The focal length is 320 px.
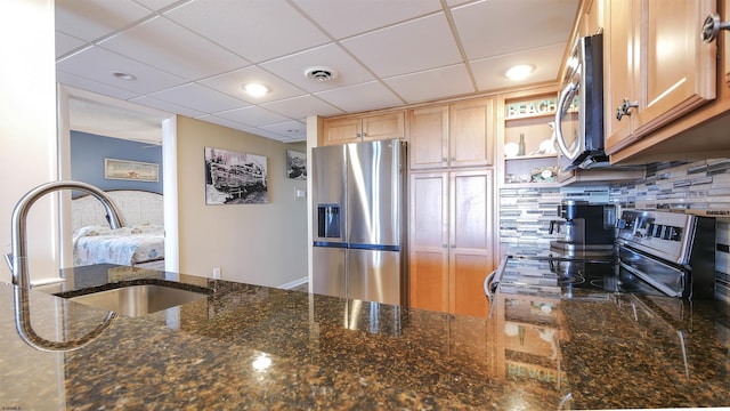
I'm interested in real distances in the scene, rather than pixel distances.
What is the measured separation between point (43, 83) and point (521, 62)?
8.08 feet

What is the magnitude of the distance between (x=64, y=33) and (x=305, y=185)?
3311 millimetres

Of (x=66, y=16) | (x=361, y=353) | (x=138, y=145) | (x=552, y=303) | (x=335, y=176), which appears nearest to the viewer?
(x=361, y=353)

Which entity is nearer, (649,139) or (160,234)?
(649,139)

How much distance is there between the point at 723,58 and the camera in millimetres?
482

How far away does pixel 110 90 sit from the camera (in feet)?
8.27

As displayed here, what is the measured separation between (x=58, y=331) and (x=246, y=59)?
1786 millimetres

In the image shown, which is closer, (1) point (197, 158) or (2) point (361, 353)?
(2) point (361, 353)

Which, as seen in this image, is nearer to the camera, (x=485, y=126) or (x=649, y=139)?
(x=649, y=139)

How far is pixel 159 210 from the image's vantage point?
607cm

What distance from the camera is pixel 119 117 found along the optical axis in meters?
3.83

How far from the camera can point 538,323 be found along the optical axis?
0.78 meters

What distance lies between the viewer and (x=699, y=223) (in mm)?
980

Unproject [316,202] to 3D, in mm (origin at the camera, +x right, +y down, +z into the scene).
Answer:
(-472, -28, 3070)

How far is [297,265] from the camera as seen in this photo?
4656mm

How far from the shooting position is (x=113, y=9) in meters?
1.46

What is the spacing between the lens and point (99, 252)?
4.45 m

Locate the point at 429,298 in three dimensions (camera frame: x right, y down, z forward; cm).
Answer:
(56, 81, 274)

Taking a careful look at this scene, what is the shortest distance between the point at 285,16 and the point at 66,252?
240 centimetres

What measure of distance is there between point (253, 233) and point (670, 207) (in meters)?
3.76

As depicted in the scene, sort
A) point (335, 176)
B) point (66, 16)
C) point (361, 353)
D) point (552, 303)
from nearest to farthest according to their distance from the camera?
point (361, 353) < point (552, 303) < point (66, 16) < point (335, 176)

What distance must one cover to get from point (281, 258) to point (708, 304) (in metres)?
4.10

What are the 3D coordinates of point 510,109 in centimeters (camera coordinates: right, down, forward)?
(118, -79, 257)
